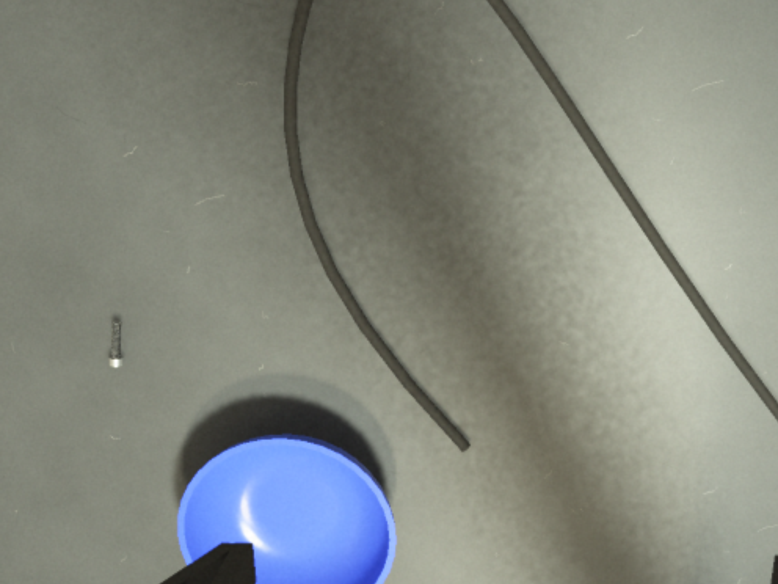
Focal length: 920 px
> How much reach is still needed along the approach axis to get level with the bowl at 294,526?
29.3 centimetres or so.
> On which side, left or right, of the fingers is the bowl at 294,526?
Should be left.
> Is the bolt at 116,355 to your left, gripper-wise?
Yes
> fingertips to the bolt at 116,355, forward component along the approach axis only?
About 29.2 centimetres along the axis.
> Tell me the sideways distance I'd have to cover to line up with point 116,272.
Approximately 17.7 centimetres left.
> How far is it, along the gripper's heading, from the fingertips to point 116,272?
About 29.7 centimetres.
